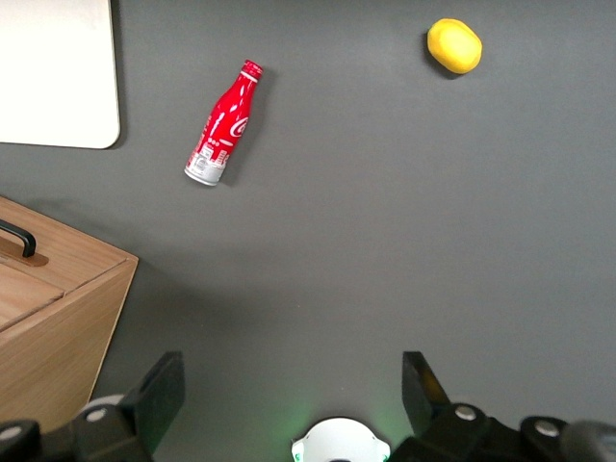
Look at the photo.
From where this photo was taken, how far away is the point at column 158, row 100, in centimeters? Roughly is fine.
57 centimeters
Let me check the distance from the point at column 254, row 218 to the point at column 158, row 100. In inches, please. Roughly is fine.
9 inches
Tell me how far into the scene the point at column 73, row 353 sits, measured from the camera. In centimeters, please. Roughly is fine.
54 centimeters
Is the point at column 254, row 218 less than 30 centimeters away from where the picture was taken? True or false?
false
